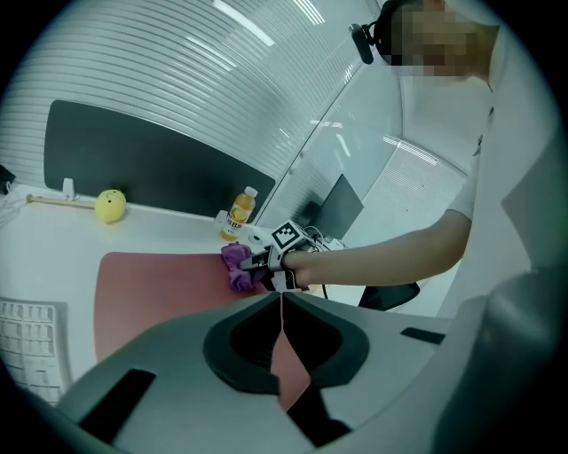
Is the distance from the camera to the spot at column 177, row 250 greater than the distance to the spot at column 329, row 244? No.
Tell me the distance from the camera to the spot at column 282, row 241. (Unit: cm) About 29.1 cm.
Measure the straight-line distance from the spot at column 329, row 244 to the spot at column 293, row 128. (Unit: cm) About 97.6 cm.
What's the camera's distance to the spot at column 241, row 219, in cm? About 42.1 cm.
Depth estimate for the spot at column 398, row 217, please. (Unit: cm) About 118.3 cm.
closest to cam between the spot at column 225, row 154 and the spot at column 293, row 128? The spot at column 225, row 154.
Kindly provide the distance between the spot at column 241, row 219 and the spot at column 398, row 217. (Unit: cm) About 159.2 cm.
